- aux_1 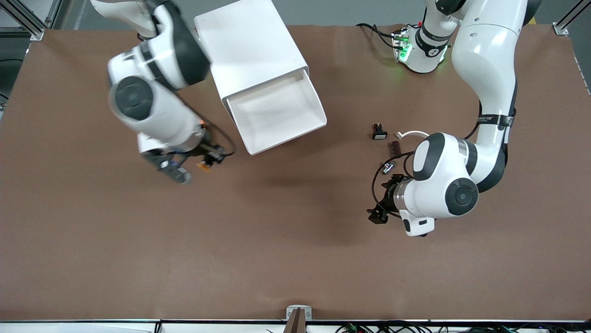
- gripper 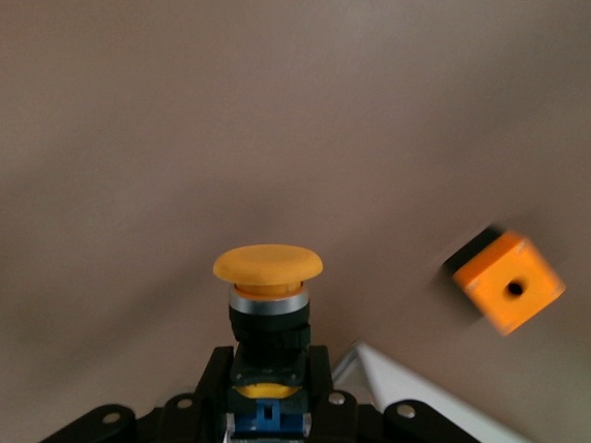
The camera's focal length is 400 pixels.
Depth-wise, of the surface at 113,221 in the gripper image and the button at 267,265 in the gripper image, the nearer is the button at 267,265 in the gripper image.
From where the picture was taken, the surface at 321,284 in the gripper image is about 467 mm away.
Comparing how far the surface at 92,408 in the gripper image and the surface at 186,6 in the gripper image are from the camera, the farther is the surface at 92,408 in the gripper image.
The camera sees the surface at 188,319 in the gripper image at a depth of 474 mm.
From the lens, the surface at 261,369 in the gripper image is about 136 mm away.
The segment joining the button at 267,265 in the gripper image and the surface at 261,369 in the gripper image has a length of 36 mm.
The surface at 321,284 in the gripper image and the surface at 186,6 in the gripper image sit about 323 mm from each other.
